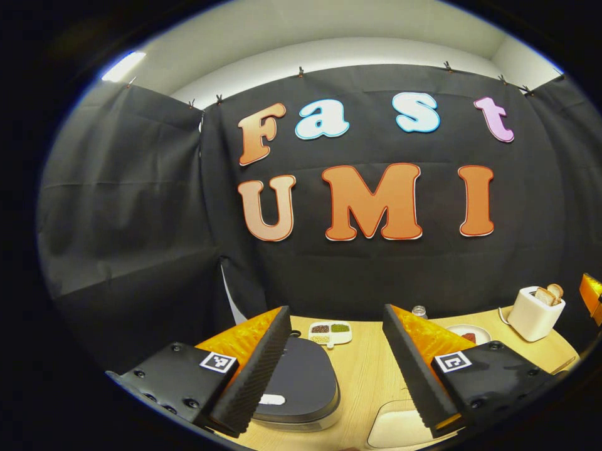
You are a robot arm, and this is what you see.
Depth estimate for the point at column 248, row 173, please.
Around 95.7 centimetres.
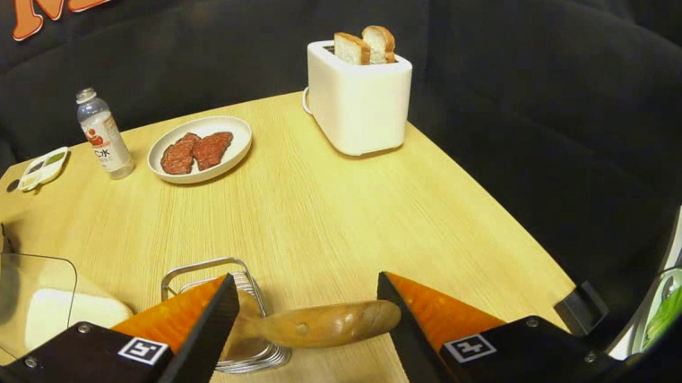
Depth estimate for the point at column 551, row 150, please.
Around 51.6 centimetres.
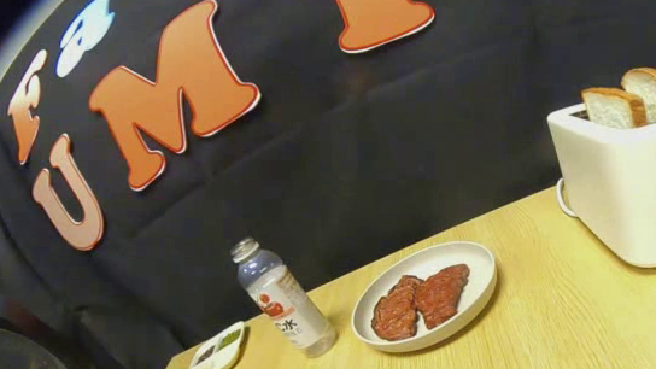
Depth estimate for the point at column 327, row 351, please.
Around 48.4 centimetres.
